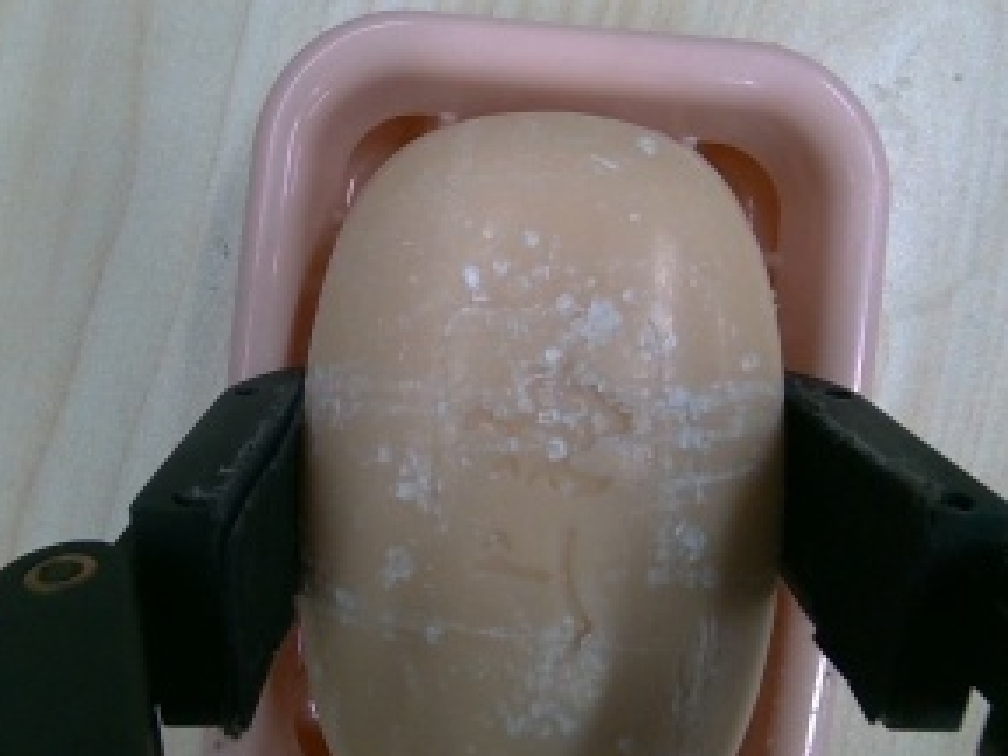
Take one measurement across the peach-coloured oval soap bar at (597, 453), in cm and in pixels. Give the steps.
True size ≈ 5.1 cm
Opposite edges: (309, 453), (778, 453)
Size in pixels = 778 - 309 = 469 px
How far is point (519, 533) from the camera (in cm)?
7.4
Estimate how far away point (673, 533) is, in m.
0.08
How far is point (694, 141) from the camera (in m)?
0.11
